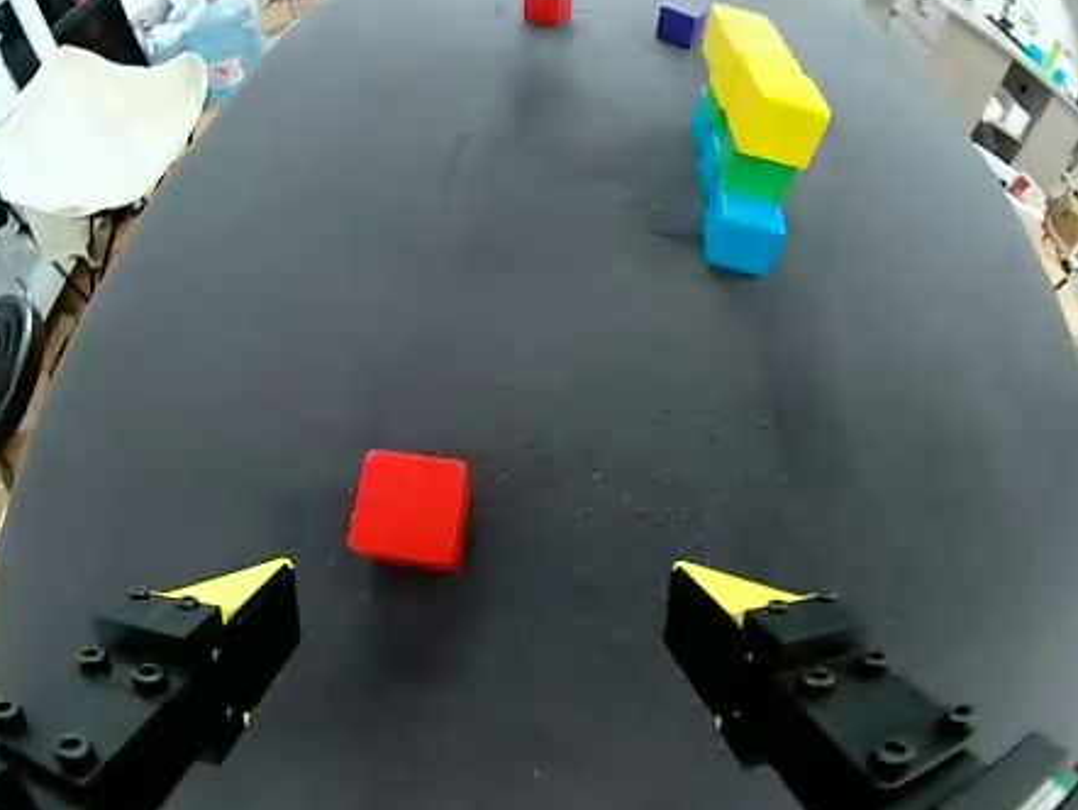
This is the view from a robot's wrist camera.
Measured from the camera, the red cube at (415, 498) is 0.14 meters away.
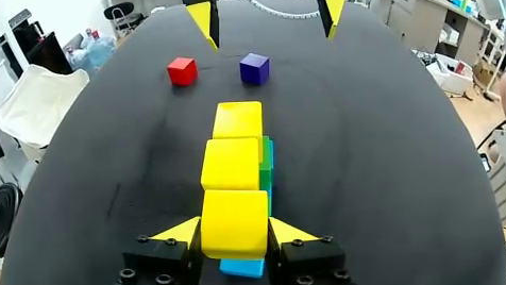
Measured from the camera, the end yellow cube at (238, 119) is 0.14 meters away.
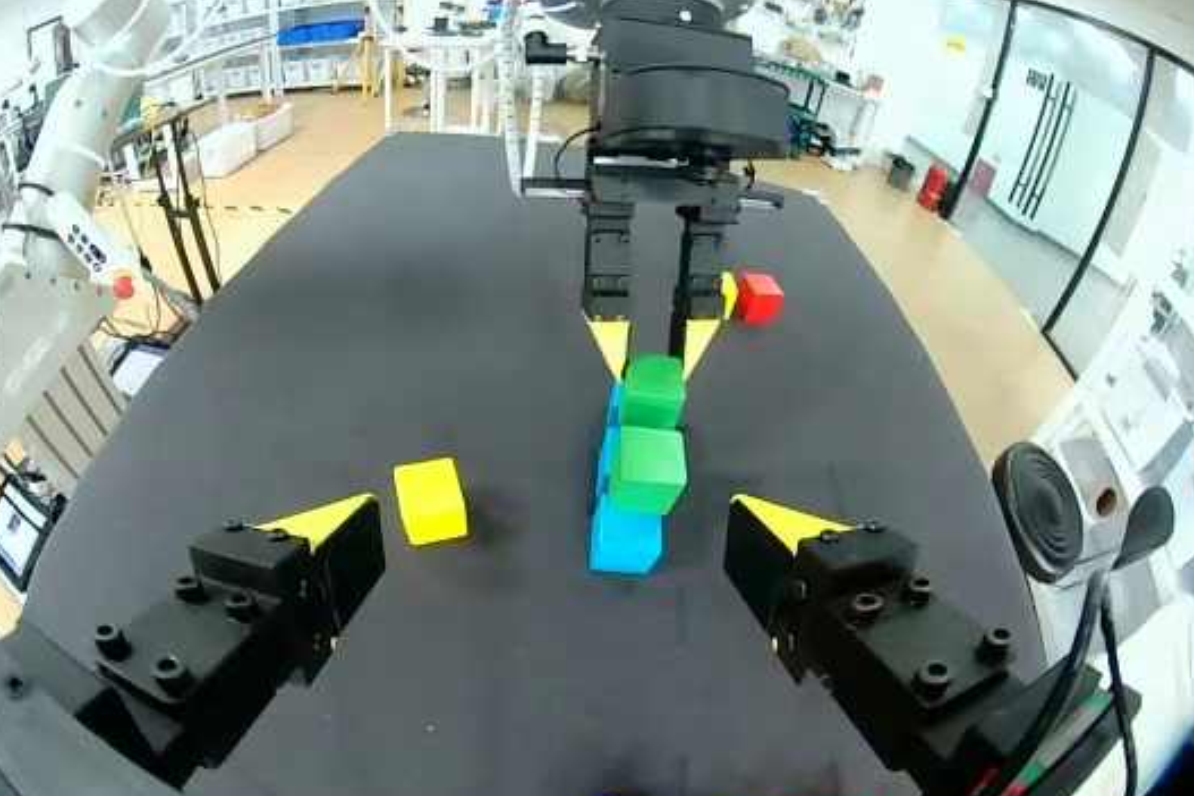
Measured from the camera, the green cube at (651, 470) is 0.20 meters away.
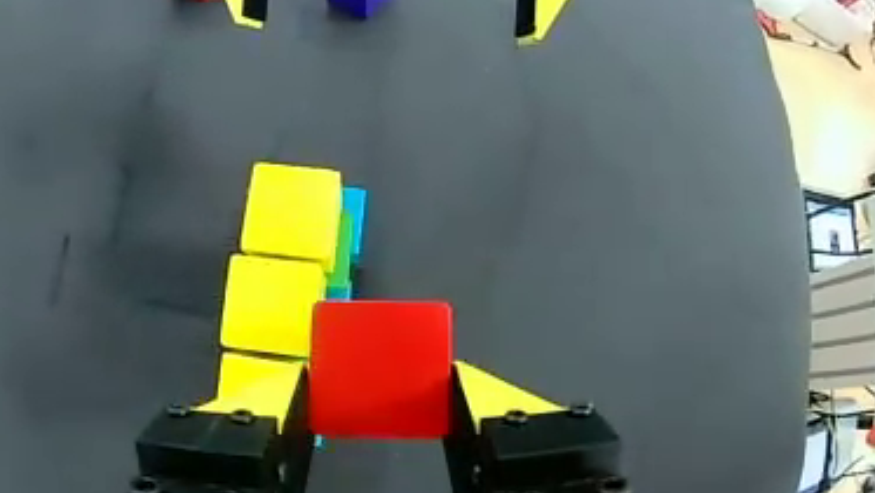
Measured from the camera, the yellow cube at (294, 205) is 0.16 meters away.
